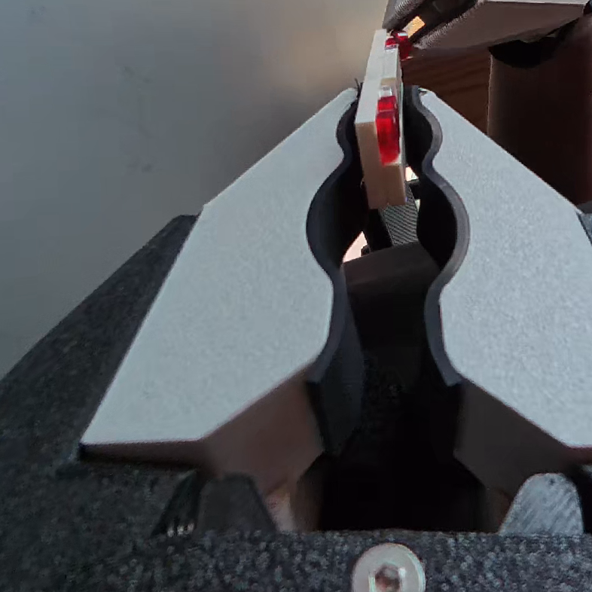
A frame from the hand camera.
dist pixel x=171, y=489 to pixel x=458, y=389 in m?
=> 0.032
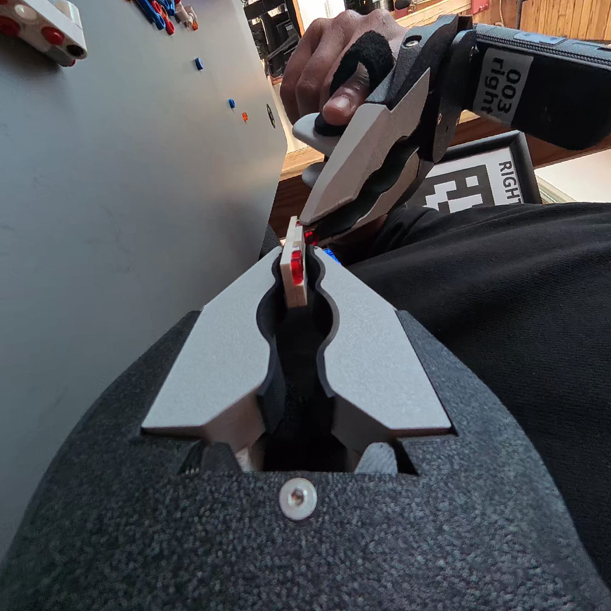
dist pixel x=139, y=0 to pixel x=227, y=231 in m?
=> 0.141
